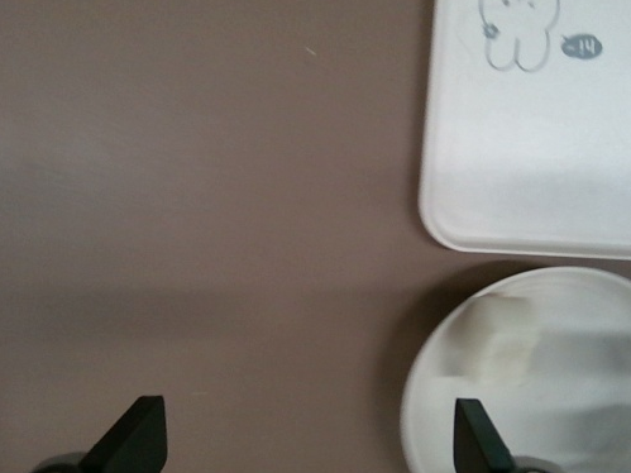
If you measured straight from the plate located at column 601, row 364 to the surface at column 328, row 30 with a ruler, what would you get? Tell me briefly.
approx 30.5 cm
What's the length of the vector from the surface at column 333, row 172 to the surface at column 166, row 318? Tell me briefly.
My estimate is 15.1 cm.
The surface at column 553, row 382 is how far from the surface at column 555, row 444? Tell me briefly.
They're about 5.0 cm apart.
Give the depth of the plate located at column 601, row 364 relative to the camera. Tell me briefly.
About 34.7 cm from the camera.
How far off is the surface at column 92, row 178 from whoever took this picture? Tell me briefly.
32.6 cm from the camera.
